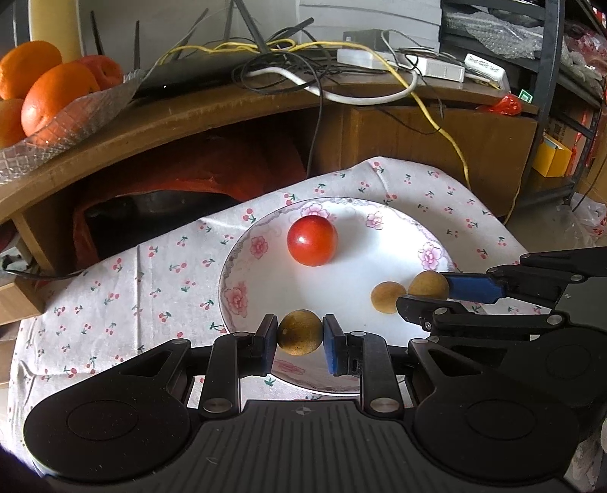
Is there a brown longan in this image? (Y/N)
Answer: Y.
Locate a flowered plate with one point. Answer unknown if you can't see it.
Answer: (247,273)
